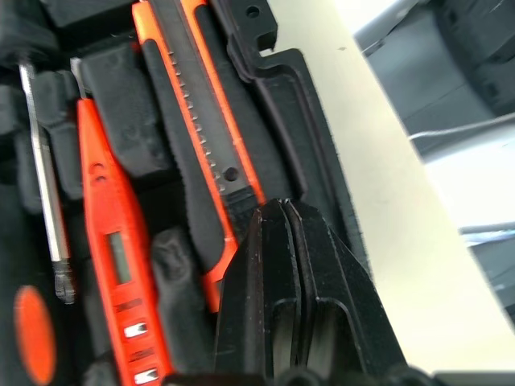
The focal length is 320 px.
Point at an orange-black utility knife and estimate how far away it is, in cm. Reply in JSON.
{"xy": [205, 145], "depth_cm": 10.9}
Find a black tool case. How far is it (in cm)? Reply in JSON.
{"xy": [302, 121], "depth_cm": 10.3}
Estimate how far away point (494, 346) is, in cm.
11.4
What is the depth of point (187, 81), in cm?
11.3
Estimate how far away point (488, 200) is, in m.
0.277
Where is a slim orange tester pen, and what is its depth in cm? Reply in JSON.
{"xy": [115, 257], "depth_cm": 10.4}
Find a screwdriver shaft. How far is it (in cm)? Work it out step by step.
Position in the image: (44, 181)
Edges: (27, 61), (68, 304)
Apparent size = √((68 - 27)² + (304 - 61)²) = 246 px
Physical size ≈ 9.2 cm
Distance = focal length · physical size / apparent size = 320 · 9.2 / 246 = 12.0 cm
